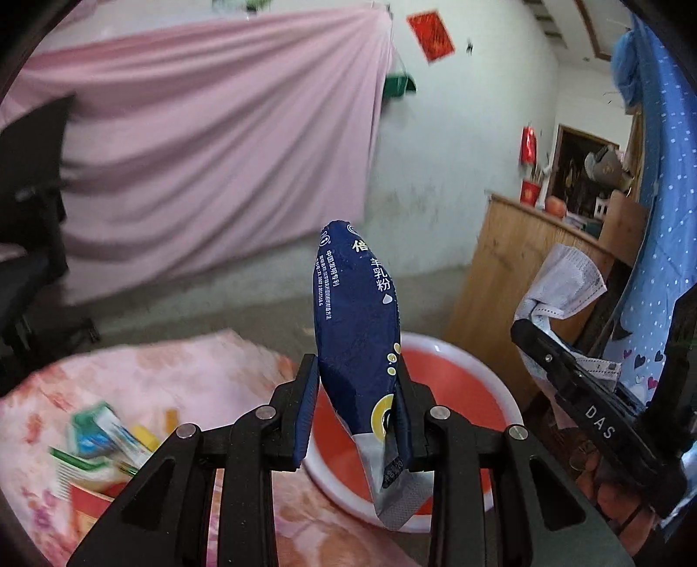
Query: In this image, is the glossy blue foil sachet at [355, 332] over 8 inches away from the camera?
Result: Nope.
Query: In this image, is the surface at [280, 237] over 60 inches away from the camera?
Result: Nope.
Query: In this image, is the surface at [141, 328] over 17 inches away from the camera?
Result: Yep.
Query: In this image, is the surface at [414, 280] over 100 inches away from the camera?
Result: Nope.
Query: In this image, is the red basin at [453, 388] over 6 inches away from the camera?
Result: Yep.
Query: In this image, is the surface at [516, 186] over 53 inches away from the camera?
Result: Yep.
